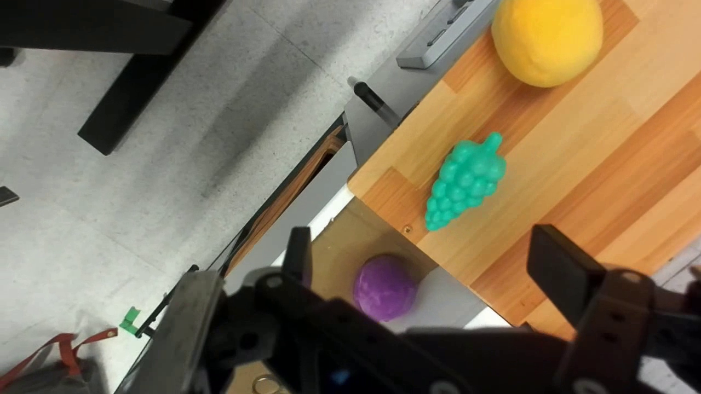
Measured from the camera, pixel (513, 32) is 241 millimeters away.
A straight line from pixel (513, 32) to pixel (176, 28) would be 700 millimeters long.
Measured in 3D, the distance from pixel (658, 351) to pixel (448, 241) is 222 millimeters.
Pixel (205, 224) is at a depth of 969 millimeters.
